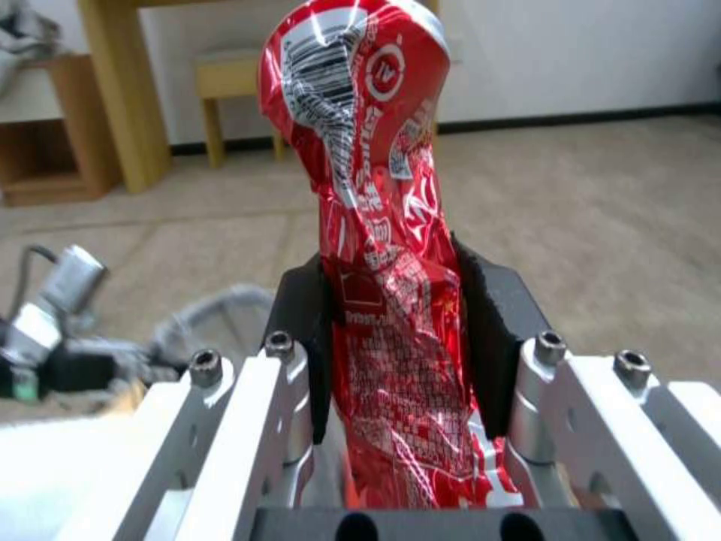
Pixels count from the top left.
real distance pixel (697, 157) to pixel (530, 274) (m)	1.18
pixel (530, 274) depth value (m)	1.01
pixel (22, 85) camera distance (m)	1.47
